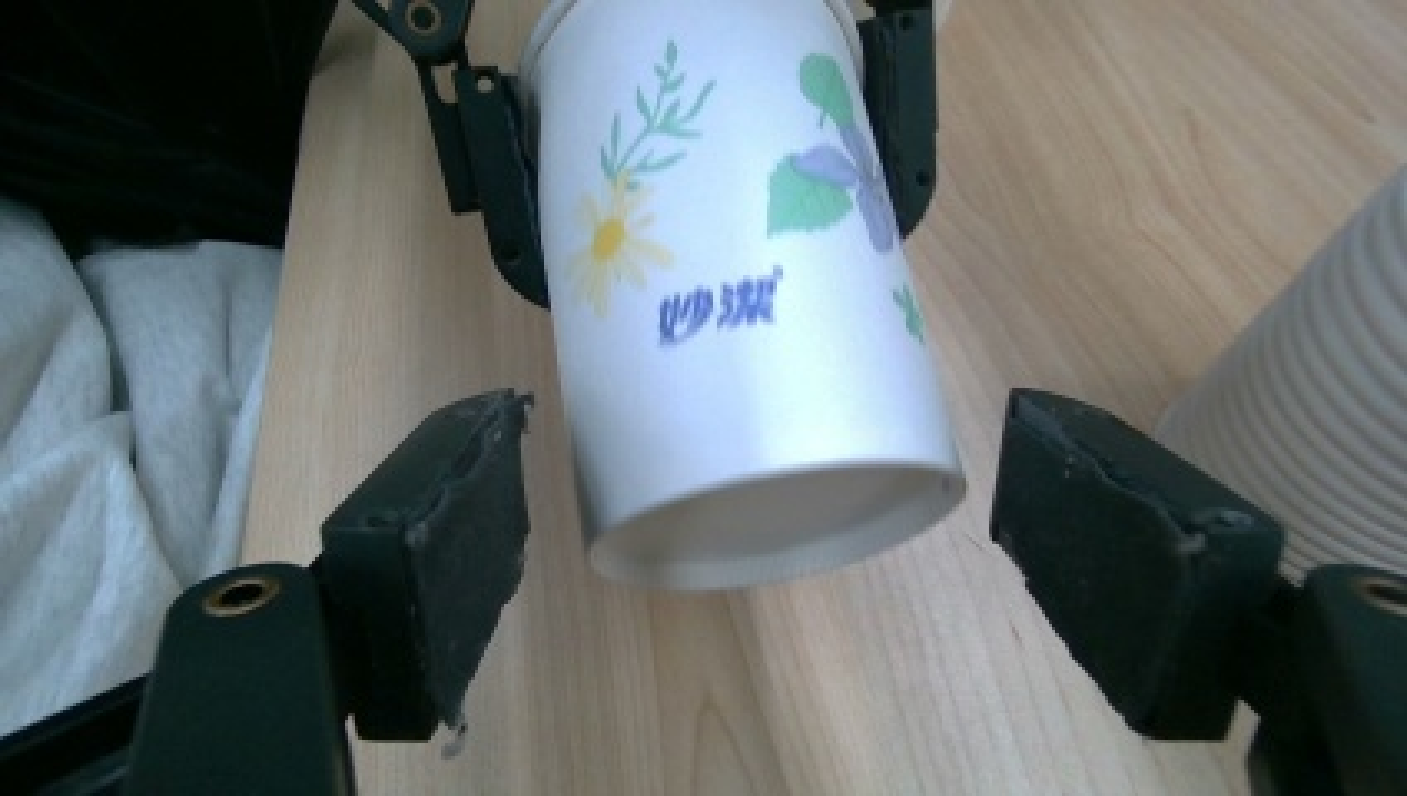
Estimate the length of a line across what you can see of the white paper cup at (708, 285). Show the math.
Actual size ≈ 5.2 cm
Opposite edges: (554, 309), (901, 256)
Size in the image = √((901 - 554)² + (309 - 256)²) = 351 px
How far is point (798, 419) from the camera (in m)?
0.090
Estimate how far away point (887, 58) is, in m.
0.133
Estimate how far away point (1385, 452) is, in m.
0.133
